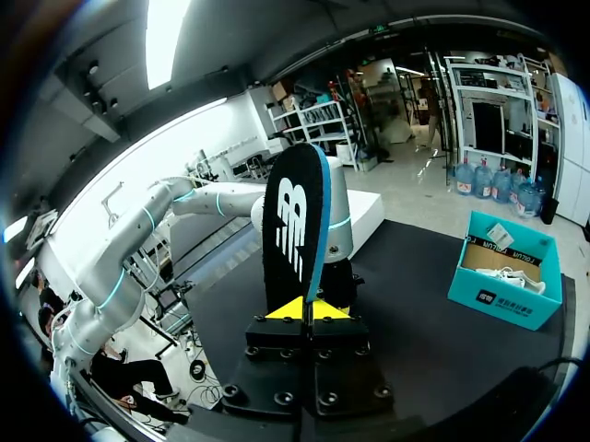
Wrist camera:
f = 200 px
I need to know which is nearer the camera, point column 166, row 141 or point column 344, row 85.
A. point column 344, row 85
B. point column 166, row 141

A

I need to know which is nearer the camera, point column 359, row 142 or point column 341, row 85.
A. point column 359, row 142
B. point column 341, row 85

B

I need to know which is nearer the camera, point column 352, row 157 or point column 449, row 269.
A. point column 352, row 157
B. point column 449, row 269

B

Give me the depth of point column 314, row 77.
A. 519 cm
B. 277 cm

B

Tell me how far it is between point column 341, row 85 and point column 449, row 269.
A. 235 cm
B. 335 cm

B

